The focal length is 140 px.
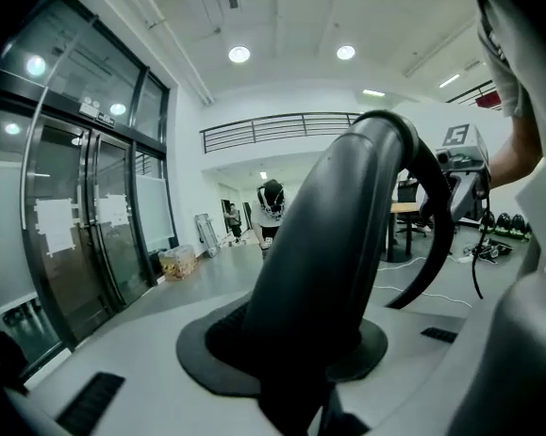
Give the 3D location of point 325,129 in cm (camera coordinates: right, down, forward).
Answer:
(163.4, -281.3, 391.7)

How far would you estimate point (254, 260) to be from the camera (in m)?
2.799

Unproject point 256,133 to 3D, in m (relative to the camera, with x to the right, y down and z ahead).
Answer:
(-0.503, -2.578, 3.972)

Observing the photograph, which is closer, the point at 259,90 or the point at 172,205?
the point at 172,205

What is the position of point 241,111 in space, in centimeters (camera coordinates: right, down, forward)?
(-101.6, -338.9, 390.7)

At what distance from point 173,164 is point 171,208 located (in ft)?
3.247

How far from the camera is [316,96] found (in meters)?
3.824

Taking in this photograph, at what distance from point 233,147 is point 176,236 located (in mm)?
2898

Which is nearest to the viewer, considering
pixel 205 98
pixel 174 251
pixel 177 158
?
pixel 174 251

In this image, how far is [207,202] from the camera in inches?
163.95

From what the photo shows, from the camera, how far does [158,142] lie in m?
2.453

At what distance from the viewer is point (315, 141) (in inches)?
151.85

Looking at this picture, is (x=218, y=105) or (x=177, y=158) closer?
(x=177, y=158)

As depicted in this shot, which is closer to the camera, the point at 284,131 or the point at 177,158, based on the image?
the point at 177,158

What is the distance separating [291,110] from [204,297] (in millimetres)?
5181

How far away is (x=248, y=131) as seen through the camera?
3.956 metres

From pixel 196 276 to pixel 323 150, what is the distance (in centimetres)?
449.3

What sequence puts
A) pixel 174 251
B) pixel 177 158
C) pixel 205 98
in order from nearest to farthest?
pixel 174 251 → pixel 177 158 → pixel 205 98

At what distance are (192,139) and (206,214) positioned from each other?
2172mm

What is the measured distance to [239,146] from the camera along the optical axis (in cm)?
393.2

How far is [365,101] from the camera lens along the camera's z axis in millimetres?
4185

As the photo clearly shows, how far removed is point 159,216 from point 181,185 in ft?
2.718

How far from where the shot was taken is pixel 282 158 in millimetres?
4311
